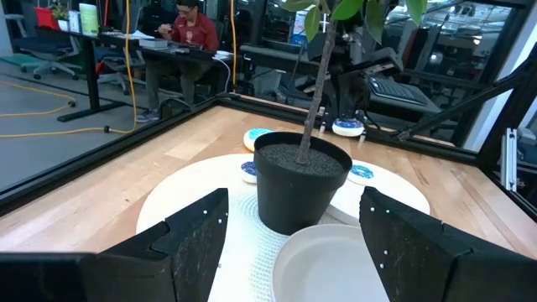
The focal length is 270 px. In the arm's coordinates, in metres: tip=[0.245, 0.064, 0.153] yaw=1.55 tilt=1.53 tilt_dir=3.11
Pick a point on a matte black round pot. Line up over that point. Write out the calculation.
Matte black round pot: pixel (295, 193)
Going straight down, the gripper lands: below the picture
Gap right in the picture ≈ 0.034 m
Gap up in the picture ≈ 0.168 m
Picture right, in the arm's axes = (cos(yaw), sin(yaw)) = (cos(1.55), sin(1.55)) = (0.021, 1.000)
Picture up, in the arm's axes = (-sin(yaw), cos(yaw)) = (-1.000, 0.021)
Move = gap right × picture right + gap up × picture up = 0.034 × (0.021, 1.000) + 0.168 × (-1.000, 0.021) = (-0.167, 0.038) m
New position = tip + move = (0.245, 0.064) + (-0.167, 0.038) = (0.078, 0.102) m
Distance to move = √((-0.167)² + 0.038²) = 0.171 m
Lined up already (within 0.02 m)? 0.171 ≥ 0.02, so no
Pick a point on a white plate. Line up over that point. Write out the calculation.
White plate: pixel (323, 271)
Going straight down, the gripper lands: below the picture
Gap right in the picture ≈ 0.076 m
Gap up in the picture ≈ 0.129 m
Picture right, in the arm's axes = (cos(yaw), sin(yaw)) = (cos(1.55), sin(1.55)) = (0.021, 1.000)
Picture up, in the arm's axes = (-sin(yaw), cos(yaw)) = (-1.000, 0.021)
Move = gap right × picture right + gap up × picture up = 0.076 × (0.021, 1.000) + 0.129 × (-1.000, 0.021) = (-0.127, 0.079) m
New position = tip + move = (0.245, 0.064) + (-0.127, 0.079) = (0.118, 0.143) m
Distance to move = √((-0.127)² + 0.079²) = 0.150 m
Lined up already (within 0.02 m)? 0.150 ≥ 0.02, so no
